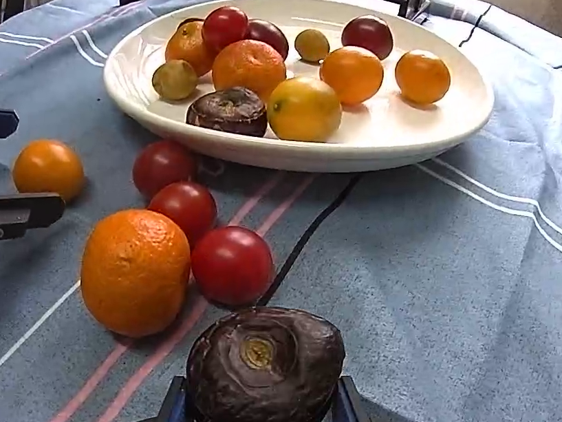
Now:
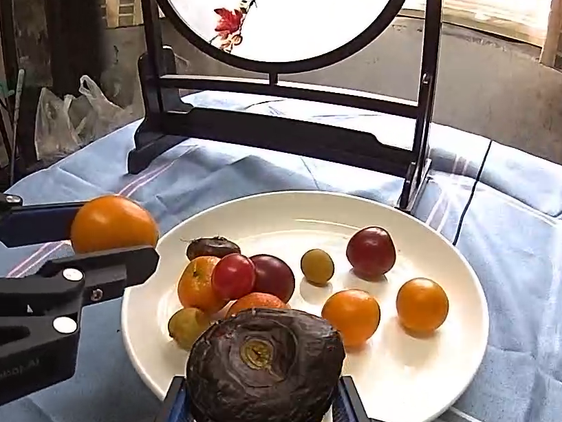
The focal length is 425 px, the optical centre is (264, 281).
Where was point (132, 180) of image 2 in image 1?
[123, 7]
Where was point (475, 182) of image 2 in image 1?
[474, 27]
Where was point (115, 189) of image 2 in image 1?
[104, 14]
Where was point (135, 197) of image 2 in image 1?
[125, 16]
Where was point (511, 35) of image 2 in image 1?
out of view
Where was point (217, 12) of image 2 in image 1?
out of view
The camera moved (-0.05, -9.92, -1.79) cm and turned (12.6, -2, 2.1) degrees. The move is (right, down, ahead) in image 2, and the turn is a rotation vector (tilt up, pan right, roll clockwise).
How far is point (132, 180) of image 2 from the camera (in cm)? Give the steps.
In image 1: (123, 7)
Lens distortion: too large to triangulate
Depth by eye ≈ 49.5 cm
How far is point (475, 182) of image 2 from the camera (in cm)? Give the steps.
In image 1: (474, 27)
Lens distortion: too large to triangulate
Depth by eye ≈ 46.2 cm
